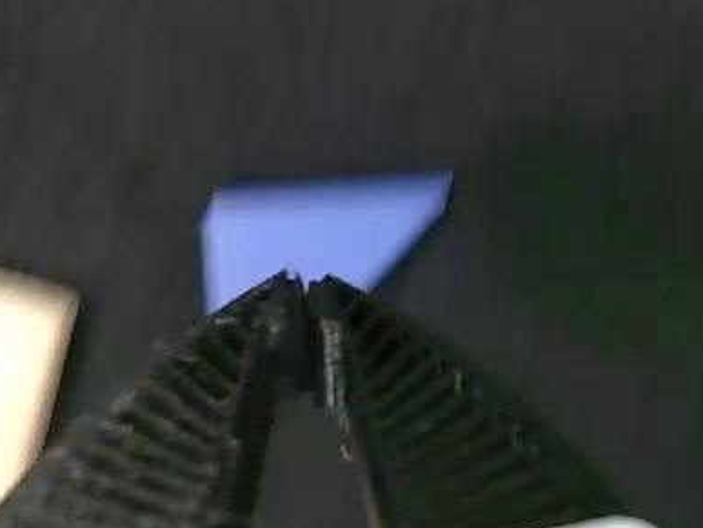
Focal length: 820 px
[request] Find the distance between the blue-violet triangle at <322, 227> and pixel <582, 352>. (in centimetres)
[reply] Roughly 6.3 cm
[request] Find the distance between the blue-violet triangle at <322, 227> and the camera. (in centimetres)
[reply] Roughly 16.5 cm
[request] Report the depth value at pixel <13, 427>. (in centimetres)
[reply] Roughly 18.3 cm
